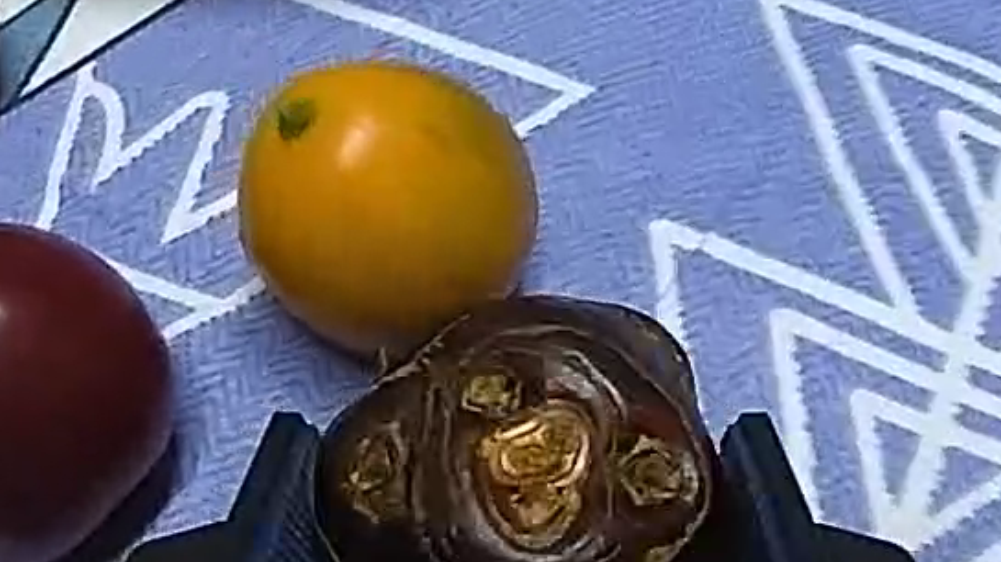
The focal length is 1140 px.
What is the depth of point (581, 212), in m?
0.159
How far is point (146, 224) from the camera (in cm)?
15.7
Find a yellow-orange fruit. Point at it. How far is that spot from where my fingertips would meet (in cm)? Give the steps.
Where the fingertips would meet: pixel (534, 470), depth ≈ 12.9 cm
Yellow-orange fruit: pixel (386, 204), depth ≈ 12.4 cm
Forward = object depth − fingertip depth = 12.4 − 12.9 = -0.5 cm
Right of the fingertips ≈ -1.6 cm
Down from the fingertips ≈ -3.1 cm
Total distance = √(forward² + right² + down²) = √((-0.5)² + (-1.6)² + (-3.1)²) = 3.5 cm
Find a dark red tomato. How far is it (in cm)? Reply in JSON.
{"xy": [10, 397], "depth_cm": 10.8}
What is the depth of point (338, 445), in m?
0.111
